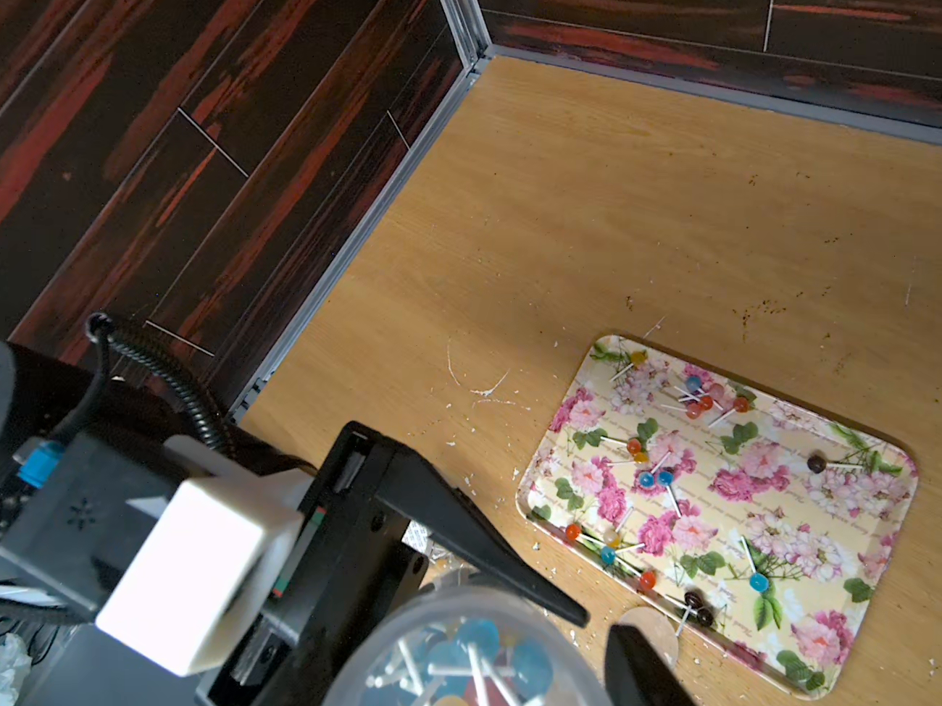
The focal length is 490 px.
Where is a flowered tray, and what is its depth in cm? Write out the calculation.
Location: (755, 504)
Endpoints: (666, 613), (759, 390)
Size in pixels = sqrt((759 - 666)^2 + (613 - 390)^2) = 242 px
True size: about 21.5 cm
Distance = focal length * true size / size in pixels = 490 * 21.5 / 242 = 43.5 cm
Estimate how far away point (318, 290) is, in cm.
79.3
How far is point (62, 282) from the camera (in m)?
0.56
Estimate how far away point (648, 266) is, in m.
0.56
